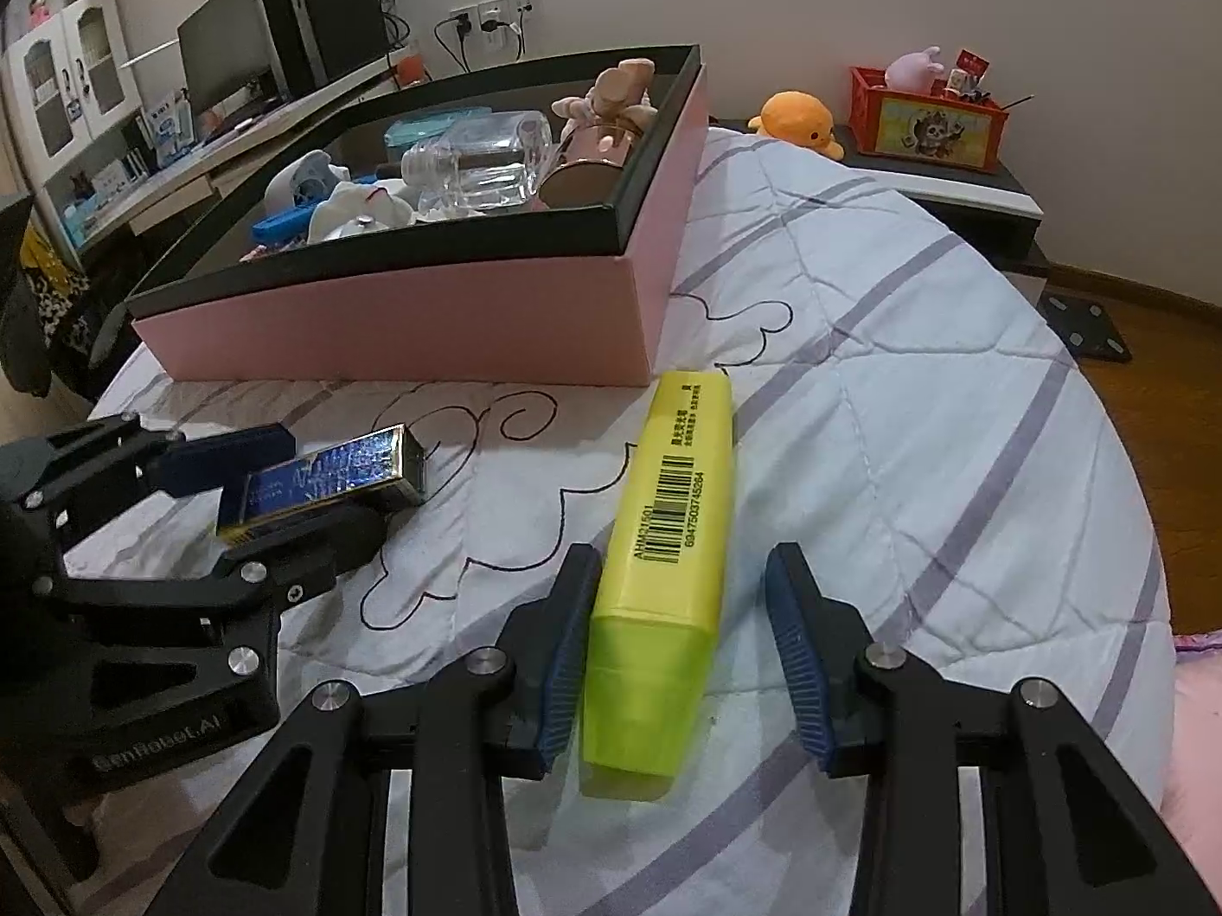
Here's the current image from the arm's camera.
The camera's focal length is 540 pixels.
Input: What depth does the camera see the blue-and-gold small box at?
[A] 0.076 m
[B] 0.130 m
[C] 0.221 m
[D] 0.375 m
Output: [B] 0.130 m
Input: What depth does the camera see the yellow highlighter at?
[A] 0.096 m
[B] 0.146 m
Output: [A] 0.096 m
Input: Set the gripper width for the yellow highlighter: how wide is it, in meters?
Output: 0.024 m
